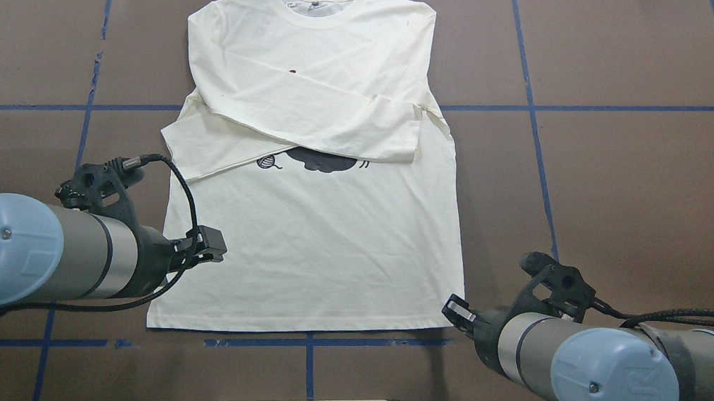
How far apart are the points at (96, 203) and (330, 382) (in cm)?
44.6
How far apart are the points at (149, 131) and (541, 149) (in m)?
0.693
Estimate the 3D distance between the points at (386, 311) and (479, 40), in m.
0.543
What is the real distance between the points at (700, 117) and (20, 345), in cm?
120.7
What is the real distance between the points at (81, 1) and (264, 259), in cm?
64.0
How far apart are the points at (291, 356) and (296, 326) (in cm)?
4.2
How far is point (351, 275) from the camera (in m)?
0.791
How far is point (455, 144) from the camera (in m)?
0.865
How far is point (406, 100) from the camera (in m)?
0.894
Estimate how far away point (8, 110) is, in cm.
89.2
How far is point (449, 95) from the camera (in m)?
0.908
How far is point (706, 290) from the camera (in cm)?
79.2
